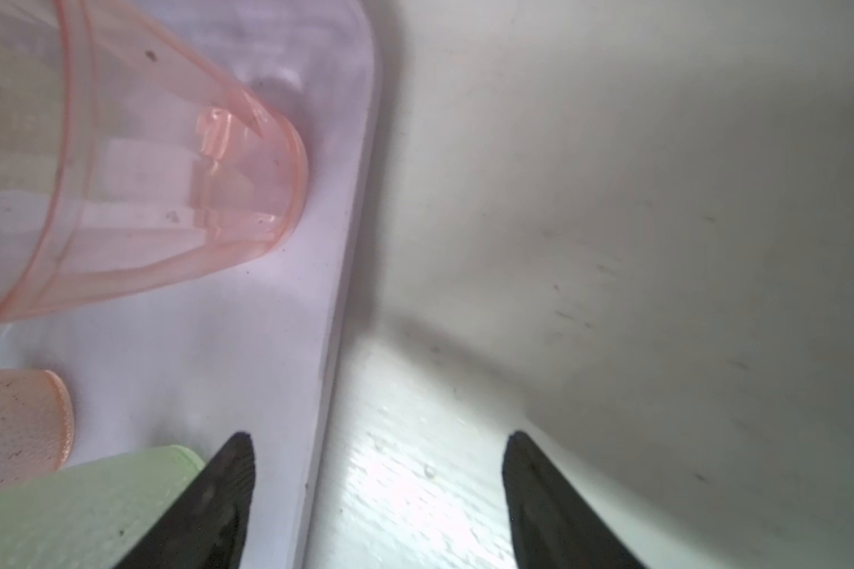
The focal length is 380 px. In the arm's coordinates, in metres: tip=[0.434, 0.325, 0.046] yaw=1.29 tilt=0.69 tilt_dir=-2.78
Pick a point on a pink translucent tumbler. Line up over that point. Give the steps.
Pink translucent tumbler: at (96, 172)
Where the gripper would land: (415, 409)
Offset right in the picture ≈ -0.029 m
Offset up in the picture ≈ 0.058 m
Picture right, in the arm's axes = (cos(yaw), sin(yaw)) = (cos(1.29), sin(1.29)) = (0.277, 0.961)
Picture up, in the arm's axes = (-sin(yaw), cos(yaw)) = (-0.961, 0.277)
Move = offset right × picture right + offset up × picture up = -0.029 × (0.277, 0.961) + 0.058 × (-0.961, 0.277) = (-0.064, -0.012) m
Goal = tip + move = (0.434, 0.325) + (-0.064, -0.012) = (0.370, 0.313) m
Length of the move = √((-0.064)² + (-0.012)²) = 0.065 m
Already lined up (within 0.02 m)? 0.065 ≥ 0.02, so no
